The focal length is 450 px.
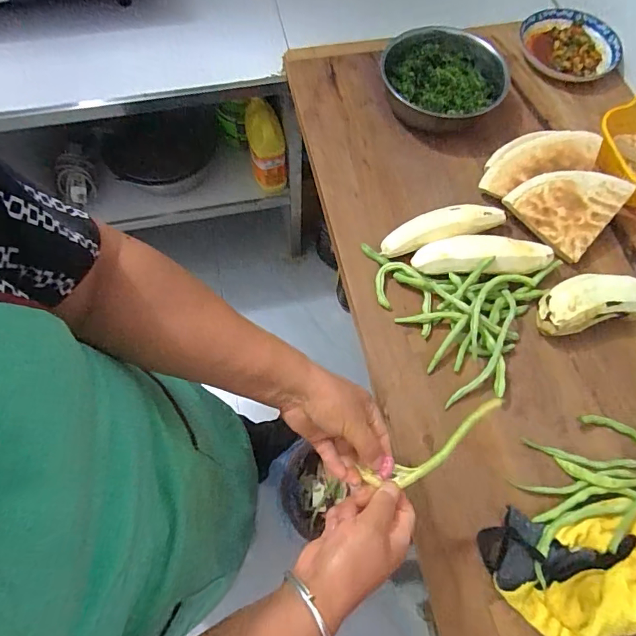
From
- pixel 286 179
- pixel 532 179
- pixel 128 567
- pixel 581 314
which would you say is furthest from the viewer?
pixel 286 179

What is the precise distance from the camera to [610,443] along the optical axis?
1.835 ft

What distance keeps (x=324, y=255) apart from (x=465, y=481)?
86.6 centimetres

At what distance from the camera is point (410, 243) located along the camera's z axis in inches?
24.47

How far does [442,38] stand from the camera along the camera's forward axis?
71.7 centimetres

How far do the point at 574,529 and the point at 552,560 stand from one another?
0.04m

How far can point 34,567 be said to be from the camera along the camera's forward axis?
194 mm

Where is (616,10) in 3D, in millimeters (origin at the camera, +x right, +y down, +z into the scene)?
(752, -777, 1109)

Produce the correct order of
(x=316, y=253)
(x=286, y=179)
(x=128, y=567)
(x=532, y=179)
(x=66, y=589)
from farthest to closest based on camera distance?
(x=316, y=253) → (x=286, y=179) → (x=532, y=179) → (x=128, y=567) → (x=66, y=589)

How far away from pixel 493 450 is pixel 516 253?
0.25 meters

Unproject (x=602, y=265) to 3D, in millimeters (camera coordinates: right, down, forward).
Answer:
(410, -77, 655)

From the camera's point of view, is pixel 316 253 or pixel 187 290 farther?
pixel 316 253

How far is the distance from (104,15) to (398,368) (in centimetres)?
86.8

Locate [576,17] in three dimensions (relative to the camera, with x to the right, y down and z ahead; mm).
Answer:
(462, -539, 786)

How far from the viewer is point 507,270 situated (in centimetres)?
60.5

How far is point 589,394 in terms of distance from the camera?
58.2cm

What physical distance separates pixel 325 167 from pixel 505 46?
467 mm

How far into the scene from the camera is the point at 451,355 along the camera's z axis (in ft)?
1.93

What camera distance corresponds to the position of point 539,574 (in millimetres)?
489

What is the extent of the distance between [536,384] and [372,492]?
0.989ft

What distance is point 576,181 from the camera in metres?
0.63

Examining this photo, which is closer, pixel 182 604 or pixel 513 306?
pixel 182 604

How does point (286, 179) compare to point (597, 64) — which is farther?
point (286, 179)
